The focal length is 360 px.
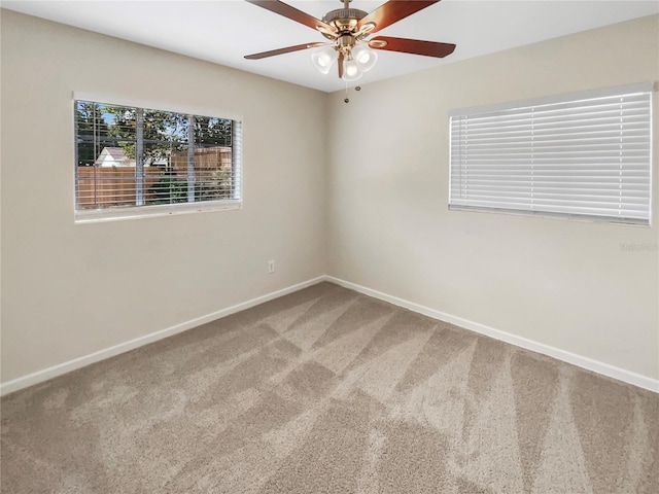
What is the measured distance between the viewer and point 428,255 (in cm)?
333

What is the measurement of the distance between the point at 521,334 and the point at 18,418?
336cm

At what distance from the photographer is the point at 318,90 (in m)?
3.95

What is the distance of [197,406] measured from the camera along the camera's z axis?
209 centimetres

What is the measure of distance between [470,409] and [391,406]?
453 mm

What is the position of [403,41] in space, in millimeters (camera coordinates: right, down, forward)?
(356, -993, 1722)

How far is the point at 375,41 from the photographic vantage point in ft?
5.60

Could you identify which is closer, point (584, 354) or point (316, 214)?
point (584, 354)

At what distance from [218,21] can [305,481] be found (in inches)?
101

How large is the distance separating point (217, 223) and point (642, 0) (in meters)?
3.21

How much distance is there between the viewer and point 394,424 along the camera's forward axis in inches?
76.5

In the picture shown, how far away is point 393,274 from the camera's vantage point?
12.0ft

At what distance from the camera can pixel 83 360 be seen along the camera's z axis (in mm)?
2504

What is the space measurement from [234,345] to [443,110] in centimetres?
262

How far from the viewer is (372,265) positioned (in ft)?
12.7

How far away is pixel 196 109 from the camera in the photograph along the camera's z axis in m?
2.94

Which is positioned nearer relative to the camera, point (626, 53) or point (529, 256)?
point (626, 53)

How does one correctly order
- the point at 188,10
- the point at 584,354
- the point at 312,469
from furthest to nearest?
the point at 584,354
the point at 188,10
the point at 312,469

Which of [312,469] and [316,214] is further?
[316,214]

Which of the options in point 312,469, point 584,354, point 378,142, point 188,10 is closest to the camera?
point 312,469

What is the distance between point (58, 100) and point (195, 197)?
1.13 m

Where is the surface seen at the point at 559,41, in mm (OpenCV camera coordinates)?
(1556, -1389, 2406)

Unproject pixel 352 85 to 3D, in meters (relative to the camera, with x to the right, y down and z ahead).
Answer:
(0.24, -1.68, 3.71)
